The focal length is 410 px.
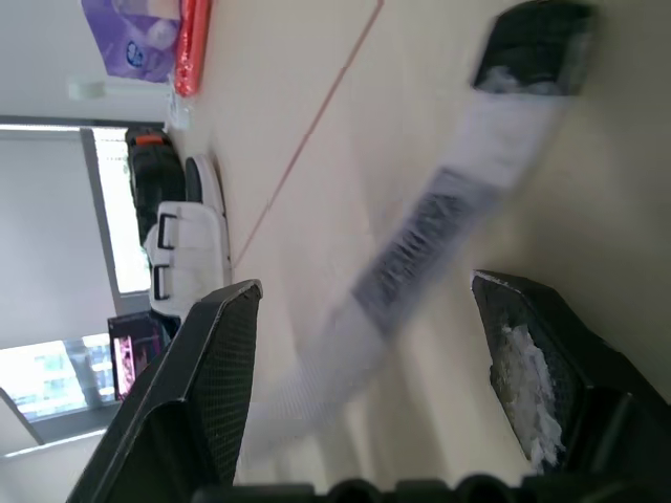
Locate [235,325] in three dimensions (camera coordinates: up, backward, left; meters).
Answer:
(-0.014, -0.082, 0.021)

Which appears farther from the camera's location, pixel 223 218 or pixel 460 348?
pixel 223 218

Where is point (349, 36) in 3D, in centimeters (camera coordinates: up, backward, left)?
(7.9, -14.6, -0.4)

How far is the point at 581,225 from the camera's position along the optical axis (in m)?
0.076

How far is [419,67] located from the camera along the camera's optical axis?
0.112 m

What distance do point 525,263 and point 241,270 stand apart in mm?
270

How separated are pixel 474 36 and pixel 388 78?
0.038 m

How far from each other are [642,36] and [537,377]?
2.32 inches

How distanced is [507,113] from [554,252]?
1.21 inches

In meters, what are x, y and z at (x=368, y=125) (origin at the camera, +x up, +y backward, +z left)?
(0.044, -0.139, -0.010)

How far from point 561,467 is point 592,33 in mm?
75

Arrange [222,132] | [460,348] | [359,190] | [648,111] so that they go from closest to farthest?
1. [648,111]
2. [460,348]
3. [359,190]
4. [222,132]

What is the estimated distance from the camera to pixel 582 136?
74 mm

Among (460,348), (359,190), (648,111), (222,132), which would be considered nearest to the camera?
(648,111)

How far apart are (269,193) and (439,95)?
0.511ft

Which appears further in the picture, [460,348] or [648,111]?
[460,348]

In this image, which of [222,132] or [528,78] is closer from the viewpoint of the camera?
[528,78]

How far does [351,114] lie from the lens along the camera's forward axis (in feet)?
0.491

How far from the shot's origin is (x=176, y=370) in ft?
0.207

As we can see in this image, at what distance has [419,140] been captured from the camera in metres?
0.112

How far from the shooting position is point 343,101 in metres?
0.155

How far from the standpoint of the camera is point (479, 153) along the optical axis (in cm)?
9.3

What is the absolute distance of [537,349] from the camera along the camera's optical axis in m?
0.071
